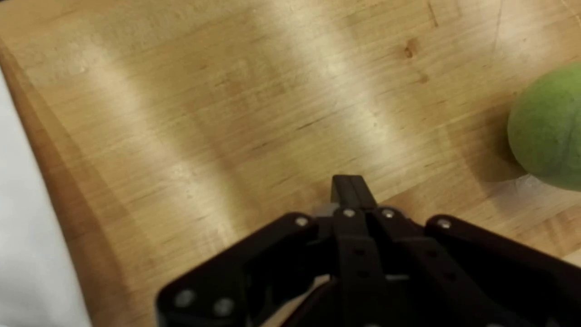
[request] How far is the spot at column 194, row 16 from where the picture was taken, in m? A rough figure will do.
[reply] The depth is 0.19 m.
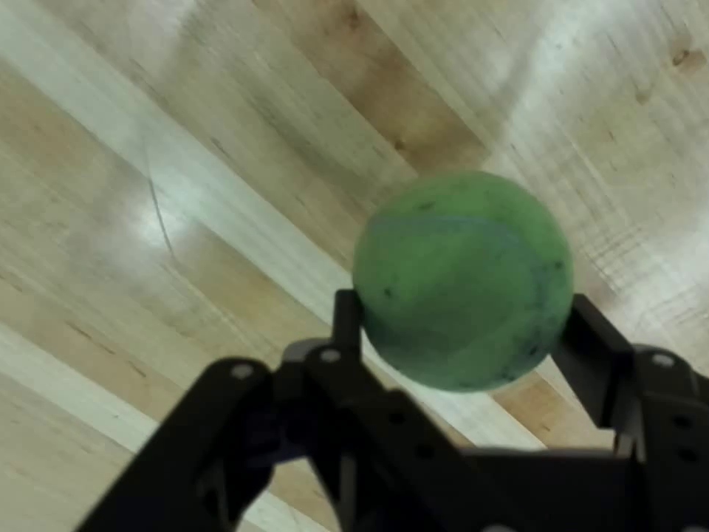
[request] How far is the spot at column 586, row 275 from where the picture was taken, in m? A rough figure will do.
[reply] The depth is 0.24 m.
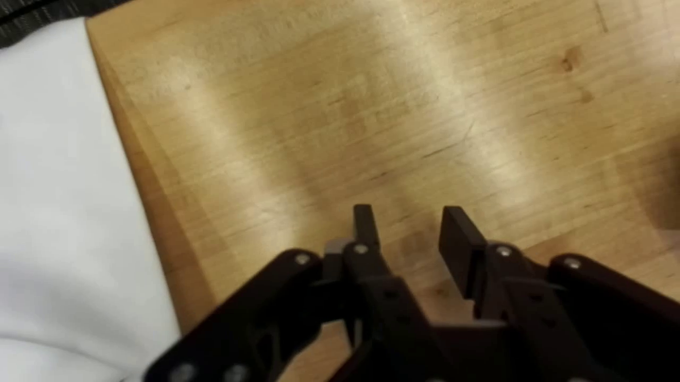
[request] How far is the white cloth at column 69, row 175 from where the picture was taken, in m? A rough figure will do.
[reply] The depth is 0.18 m.
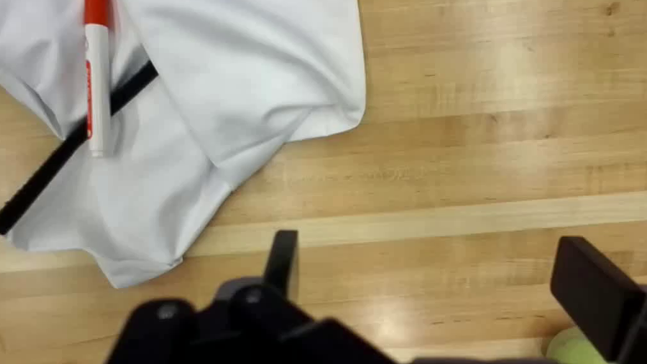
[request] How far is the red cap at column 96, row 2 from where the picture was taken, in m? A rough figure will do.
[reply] The depth is 0.36 m.
